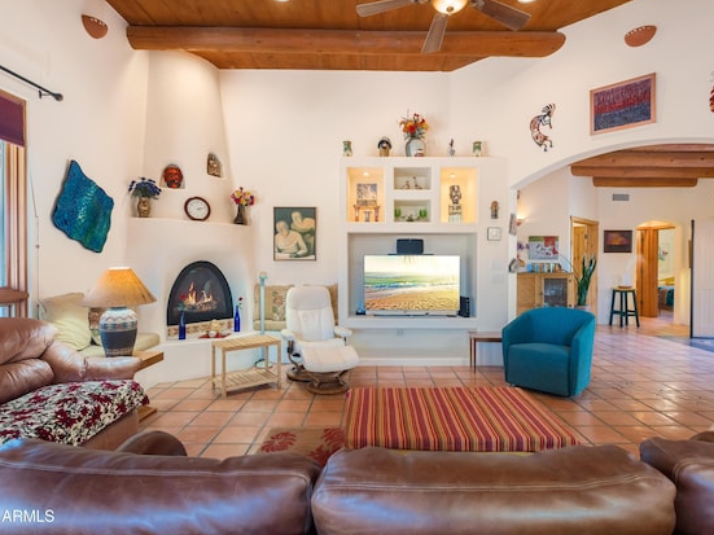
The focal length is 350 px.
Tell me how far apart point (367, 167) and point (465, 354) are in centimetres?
263

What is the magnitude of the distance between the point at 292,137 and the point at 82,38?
2.16 m

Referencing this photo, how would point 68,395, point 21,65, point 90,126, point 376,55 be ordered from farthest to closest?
point 376,55 > point 90,126 > point 21,65 > point 68,395

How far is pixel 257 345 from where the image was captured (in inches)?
140

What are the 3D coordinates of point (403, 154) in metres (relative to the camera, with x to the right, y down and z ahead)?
(0.62, -1.47, 4.57)

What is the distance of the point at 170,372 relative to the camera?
3.84 meters

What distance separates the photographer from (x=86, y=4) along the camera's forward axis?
10.8ft

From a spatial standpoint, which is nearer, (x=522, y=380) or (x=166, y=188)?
(x=522, y=380)

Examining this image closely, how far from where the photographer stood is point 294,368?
12.9 ft

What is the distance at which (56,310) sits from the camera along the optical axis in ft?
9.56

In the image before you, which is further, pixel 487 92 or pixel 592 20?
pixel 487 92

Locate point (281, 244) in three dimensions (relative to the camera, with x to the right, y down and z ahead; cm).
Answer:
(-97, -31, 472)

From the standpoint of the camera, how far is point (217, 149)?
14.7ft

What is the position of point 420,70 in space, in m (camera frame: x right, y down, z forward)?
(0.83, -2.55, 4.54)

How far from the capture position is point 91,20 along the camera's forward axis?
3.28 m

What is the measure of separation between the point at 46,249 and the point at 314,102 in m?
3.26

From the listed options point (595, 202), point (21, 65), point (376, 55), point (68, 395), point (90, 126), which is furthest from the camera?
point (595, 202)

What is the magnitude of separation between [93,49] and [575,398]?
555 cm

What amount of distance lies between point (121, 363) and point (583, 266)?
685 centimetres

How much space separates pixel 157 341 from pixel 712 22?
569 centimetres

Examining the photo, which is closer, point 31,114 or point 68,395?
point 68,395

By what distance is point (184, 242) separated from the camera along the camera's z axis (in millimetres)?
4018

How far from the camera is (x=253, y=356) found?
431cm
